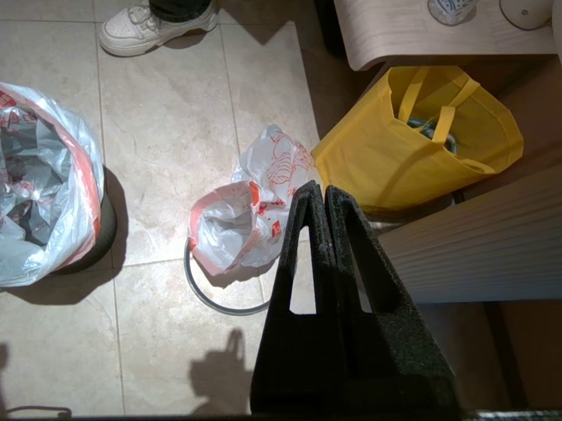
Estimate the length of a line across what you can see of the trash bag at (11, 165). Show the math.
Real size ≈ 29.5 cm
Endpoints: (11, 85), (11, 286)
Apparent size = 286 - 85 = 201 px
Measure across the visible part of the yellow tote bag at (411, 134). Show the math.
Real size ≈ 25.5 cm
Endpoints: (386, 72), (437, 196)
Apparent size = √((437 - 386)² + (196 - 72)²) = 134 px
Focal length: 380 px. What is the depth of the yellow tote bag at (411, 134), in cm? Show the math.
Distance from the camera = focal length · real size / apparent size = 380 · 25.5 / 134 = 72.3 cm
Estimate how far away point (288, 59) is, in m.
1.011
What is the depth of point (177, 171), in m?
0.876
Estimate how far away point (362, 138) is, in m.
0.716
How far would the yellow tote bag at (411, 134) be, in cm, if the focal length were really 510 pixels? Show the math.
Distance from the camera = focal length · real size / apparent size = 510 · 25.5 / 134 = 97.1 cm
